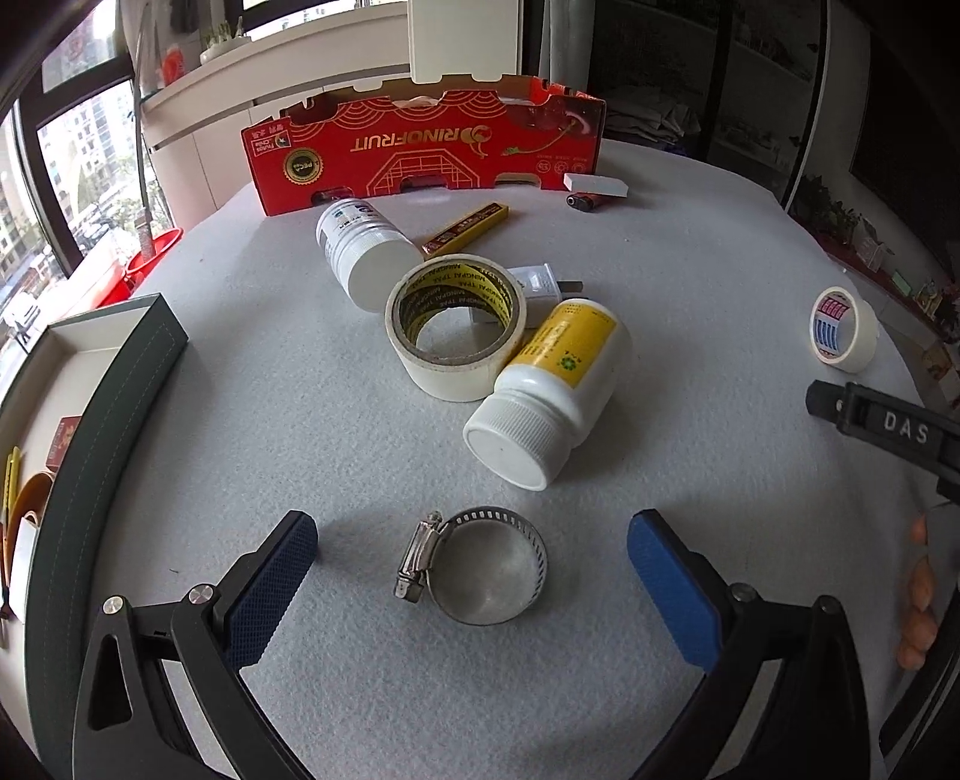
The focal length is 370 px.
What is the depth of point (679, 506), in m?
0.114
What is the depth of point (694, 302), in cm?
18.1
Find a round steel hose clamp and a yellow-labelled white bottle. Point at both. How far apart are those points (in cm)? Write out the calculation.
Round steel hose clamp: at (476, 564), depth ≈ 10.4 cm
Yellow-labelled white bottle: at (549, 390), depth ≈ 10.2 cm
Gap in the image plane ≈ 5.6 cm
Depth gap = 10.4 - 10.2 = 0.2 cm
Distance = √(gap in the image plane² + depth gap²) = √(5.6² + 0.2²) = 5.6 cm
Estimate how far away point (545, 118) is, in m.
0.212
